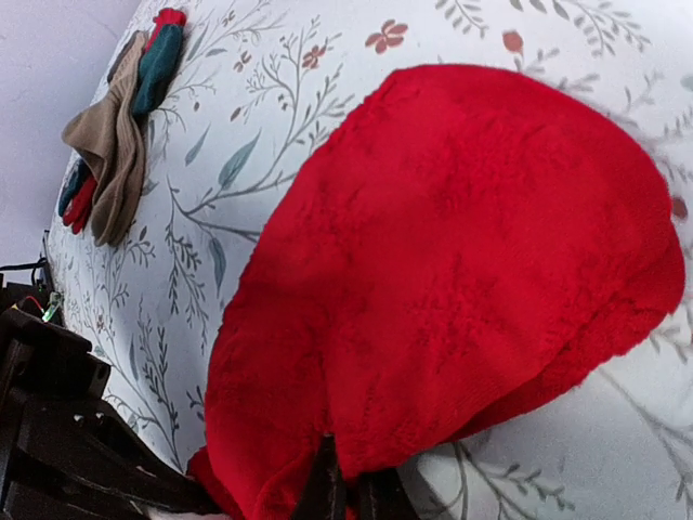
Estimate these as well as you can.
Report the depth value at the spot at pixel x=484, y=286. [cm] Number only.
7.1
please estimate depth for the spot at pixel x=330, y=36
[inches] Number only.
5.3
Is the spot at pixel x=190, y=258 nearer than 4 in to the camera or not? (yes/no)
No
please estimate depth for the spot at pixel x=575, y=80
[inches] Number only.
3.1
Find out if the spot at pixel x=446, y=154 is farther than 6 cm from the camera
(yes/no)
Yes
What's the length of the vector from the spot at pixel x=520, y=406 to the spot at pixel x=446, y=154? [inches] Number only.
2.4
